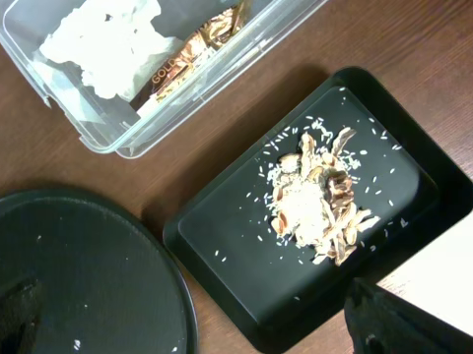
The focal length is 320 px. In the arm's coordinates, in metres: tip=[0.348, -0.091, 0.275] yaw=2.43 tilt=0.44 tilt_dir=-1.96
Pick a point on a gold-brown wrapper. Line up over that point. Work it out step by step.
Gold-brown wrapper: at (221, 28)
Spot straight below the gripper: (227, 202)
Gap right in the picture ≈ -0.006 m
Gap up in the picture ≈ 0.188 m
Picture right, in the arm's axes = (cos(yaw), sin(yaw)) = (cos(2.43), sin(2.43)) = (-0.757, 0.653)
Picture up, in the arm's axes = (-sin(yaw), cos(yaw)) = (-0.653, -0.757)
Move = gap right × picture right + gap up × picture up = -0.006 × (-0.757, 0.653) + 0.188 × (-0.653, -0.757) = (-0.118, -0.146) m
Goal = tip + move = (0.348, -0.091) + (-0.118, -0.146) = (0.230, -0.237) m
Length of the move = √((-0.118)² + (-0.146)²) = 0.188 m
Lined up to begin with (within 0.02 m)? 0.188 ≥ 0.02, so no
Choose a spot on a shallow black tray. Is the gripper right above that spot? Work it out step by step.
Shallow black tray: at (278, 293)
Spot straight below the gripper: (227, 202)
Gap right in the picture ≈ 0.059 m
Gap up in the picture ≈ -0.105 m
Picture right, in the arm's axes = (cos(yaw), sin(yaw)) = (cos(2.43), sin(2.43)) = (-0.757, 0.653)
Picture up, in the arm's axes = (-sin(yaw), cos(yaw)) = (-0.653, -0.757)
Move = gap right × picture right + gap up × picture up = 0.059 × (-0.757, 0.653) + (-0.105) × (-0.653, -0.757) = (0.024, 0.118) m
Goal = tip + move = (0.348, -0.091) + (0.024, 0.118) = (0.372, 0.027) m
Length of the move = √(0.024² + 0.118²) = 0.120 m
Lined up (within 0.02 m)? 0.120 ≥ 0.02, so no
